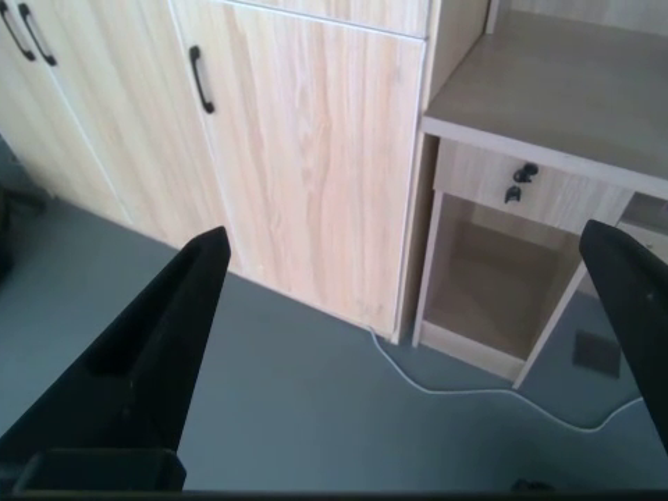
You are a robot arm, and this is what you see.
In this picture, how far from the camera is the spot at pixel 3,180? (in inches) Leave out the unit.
60.4
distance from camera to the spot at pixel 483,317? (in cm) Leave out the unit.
109.6
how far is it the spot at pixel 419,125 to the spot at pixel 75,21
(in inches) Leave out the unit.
27.0
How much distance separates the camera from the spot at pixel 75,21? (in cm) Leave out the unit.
88.9
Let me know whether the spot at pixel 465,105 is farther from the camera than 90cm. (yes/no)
No
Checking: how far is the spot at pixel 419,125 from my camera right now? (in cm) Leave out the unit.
70.6
